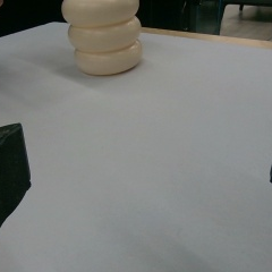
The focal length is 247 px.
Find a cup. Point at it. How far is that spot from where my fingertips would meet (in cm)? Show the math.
Where the fingertips would meet: at (151, 150), depth ≈ 11.2 cm
Cup: at (104, 39), depth ≈ 31.4 cm
Forward = object depth - fingertip depth = 31.4 - 11.2 = 20.2 cm
Right of the fingertips ≈ -4.4 cm
Down from the fingertips ≈ -13.0 cm
Total distance = √(forward² + right² + down²) = √(20.2² + (-4.4)² + (-13.0)²) = 24.4 cm
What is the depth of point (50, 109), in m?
0.288
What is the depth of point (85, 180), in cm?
19.1
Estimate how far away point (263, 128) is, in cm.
21.8
